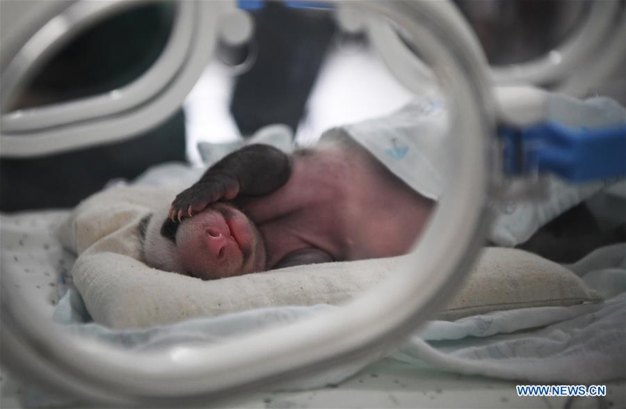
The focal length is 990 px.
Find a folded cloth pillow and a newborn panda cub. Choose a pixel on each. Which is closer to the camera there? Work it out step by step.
Folded cloth pillow: pixel (323, 282), depth: about 50.6 cm
Newborn panda cub: pixel (284, 213), depth: about 59.7 cm
Compare the depths: 50.6 < 59.7
Closer to the camera: folded cloth pillow
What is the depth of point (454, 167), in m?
0.376
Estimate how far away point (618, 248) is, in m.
0.581
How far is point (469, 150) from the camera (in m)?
0.372
